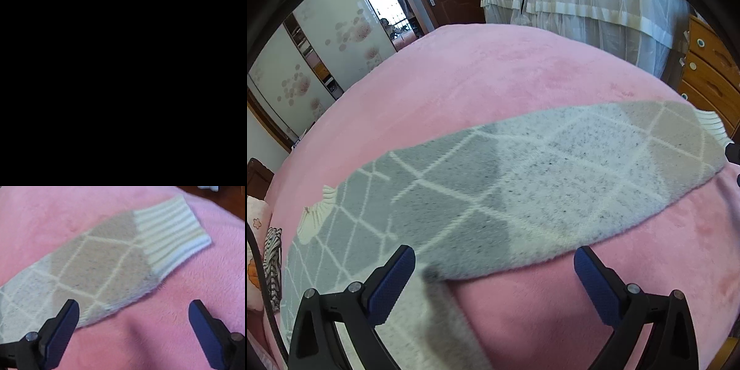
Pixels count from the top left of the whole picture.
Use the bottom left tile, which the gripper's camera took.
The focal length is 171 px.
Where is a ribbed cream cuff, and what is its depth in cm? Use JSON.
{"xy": [169, 235], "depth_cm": 16.3}
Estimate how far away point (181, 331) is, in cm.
12.6
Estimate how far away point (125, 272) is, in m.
0.16
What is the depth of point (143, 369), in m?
0.12
